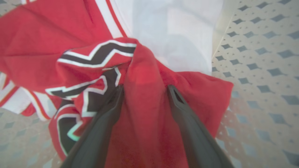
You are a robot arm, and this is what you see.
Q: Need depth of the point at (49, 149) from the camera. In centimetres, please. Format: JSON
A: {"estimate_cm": 9.6}
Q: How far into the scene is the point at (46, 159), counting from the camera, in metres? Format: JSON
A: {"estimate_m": 0.089}
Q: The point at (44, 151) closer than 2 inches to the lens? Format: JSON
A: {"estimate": false}
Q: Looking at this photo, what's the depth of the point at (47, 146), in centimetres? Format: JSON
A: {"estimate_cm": 9.7}
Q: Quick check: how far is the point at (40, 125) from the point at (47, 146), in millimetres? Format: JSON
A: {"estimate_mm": 25}
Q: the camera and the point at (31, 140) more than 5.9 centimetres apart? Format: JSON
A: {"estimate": true}
